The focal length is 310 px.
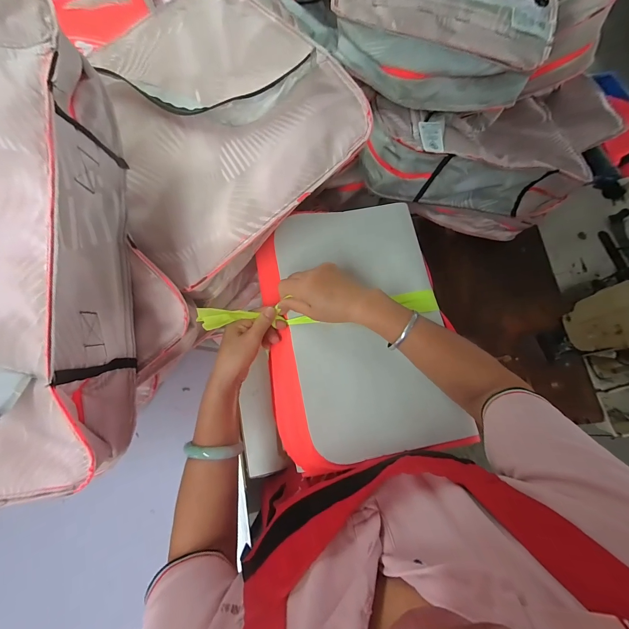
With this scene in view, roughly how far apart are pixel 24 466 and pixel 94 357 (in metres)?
0.12

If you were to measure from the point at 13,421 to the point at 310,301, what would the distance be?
32.9cm

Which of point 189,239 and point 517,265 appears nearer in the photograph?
point 189,239

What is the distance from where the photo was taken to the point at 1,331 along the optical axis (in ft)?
0.90

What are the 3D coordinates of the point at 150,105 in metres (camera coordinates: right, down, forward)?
(-0.242, -0.308, 0.456)

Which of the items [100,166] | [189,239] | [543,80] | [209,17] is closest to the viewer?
[100,166]

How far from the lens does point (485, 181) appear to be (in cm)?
61.8

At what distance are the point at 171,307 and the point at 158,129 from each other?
0.28 metres

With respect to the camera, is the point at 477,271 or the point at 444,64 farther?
the point at 477,271

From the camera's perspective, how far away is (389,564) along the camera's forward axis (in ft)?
0.75

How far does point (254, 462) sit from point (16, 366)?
46.9cm

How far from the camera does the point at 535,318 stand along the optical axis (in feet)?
2.42

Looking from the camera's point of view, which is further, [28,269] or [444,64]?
[444,64]

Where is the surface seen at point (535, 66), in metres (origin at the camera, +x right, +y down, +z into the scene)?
(0.355, -0.399, 0.496)

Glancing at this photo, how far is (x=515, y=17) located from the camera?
1.673ft

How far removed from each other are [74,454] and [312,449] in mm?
257

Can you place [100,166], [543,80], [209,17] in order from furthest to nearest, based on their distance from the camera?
1. [543,80]
2. [209,17]
3. [100,166]

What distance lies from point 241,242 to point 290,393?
215 millimetres

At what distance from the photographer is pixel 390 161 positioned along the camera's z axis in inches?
23.15

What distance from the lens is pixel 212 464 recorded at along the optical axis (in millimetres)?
375

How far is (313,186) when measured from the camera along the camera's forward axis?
404 millimetres

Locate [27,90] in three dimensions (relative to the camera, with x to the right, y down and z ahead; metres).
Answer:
(-0.252, -0.197, 0.271)

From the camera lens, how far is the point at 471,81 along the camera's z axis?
0.55 m
